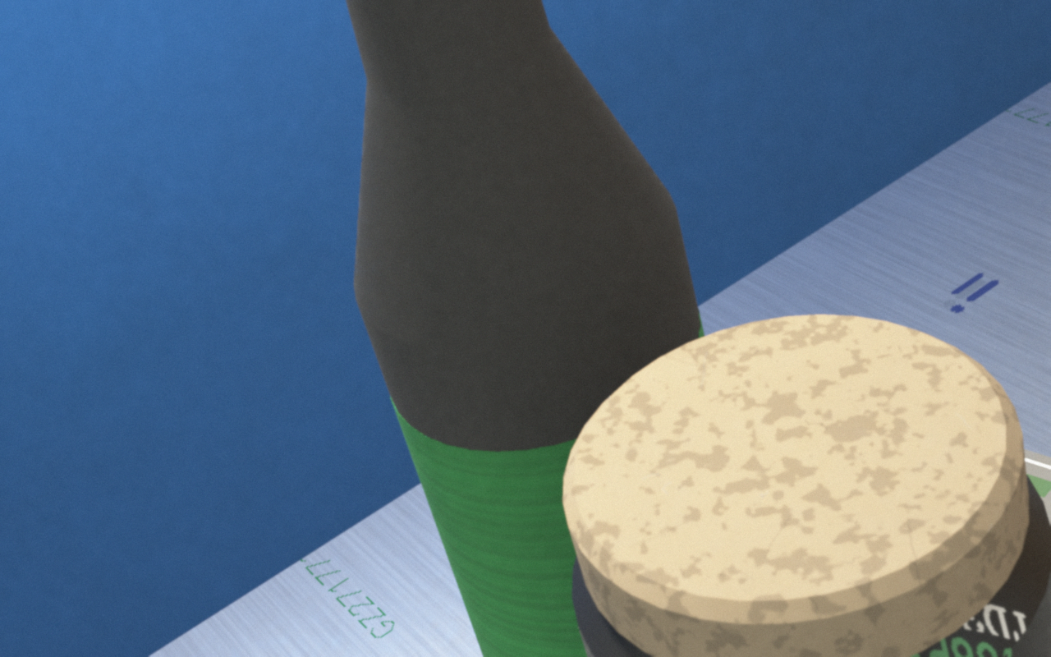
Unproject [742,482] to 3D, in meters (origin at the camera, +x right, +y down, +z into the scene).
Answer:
(0.029, 0.021, 0.230)

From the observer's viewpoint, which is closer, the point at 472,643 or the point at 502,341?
the point at 502,341

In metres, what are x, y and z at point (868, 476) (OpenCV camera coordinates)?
(0.045, 0.019, 0.226)

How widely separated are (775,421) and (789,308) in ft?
0.91

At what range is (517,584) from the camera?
0.32m

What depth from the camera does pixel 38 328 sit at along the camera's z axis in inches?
21.95

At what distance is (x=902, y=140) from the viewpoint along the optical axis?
76.1cm

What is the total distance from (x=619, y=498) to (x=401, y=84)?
0.08 meters

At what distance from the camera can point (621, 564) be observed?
22.3 cm

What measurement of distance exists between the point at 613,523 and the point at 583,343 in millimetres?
65

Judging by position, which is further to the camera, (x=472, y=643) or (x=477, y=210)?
(x=472, y=643)

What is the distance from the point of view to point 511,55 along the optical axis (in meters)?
0.28

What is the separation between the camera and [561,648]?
33.0cm

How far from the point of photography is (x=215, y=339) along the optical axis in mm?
597

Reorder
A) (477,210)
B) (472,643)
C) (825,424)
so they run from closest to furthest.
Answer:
1. (825,424)
2. (477,210)
3. (472,643)

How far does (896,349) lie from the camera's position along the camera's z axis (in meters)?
0.24

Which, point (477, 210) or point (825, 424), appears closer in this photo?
point (825, 424)

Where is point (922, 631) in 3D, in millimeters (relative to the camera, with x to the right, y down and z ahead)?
(49, 38, 215)

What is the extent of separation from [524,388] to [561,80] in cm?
5.2

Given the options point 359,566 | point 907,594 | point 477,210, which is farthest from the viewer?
point 359,566

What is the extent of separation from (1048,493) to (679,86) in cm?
33.1

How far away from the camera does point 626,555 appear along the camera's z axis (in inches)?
8.83
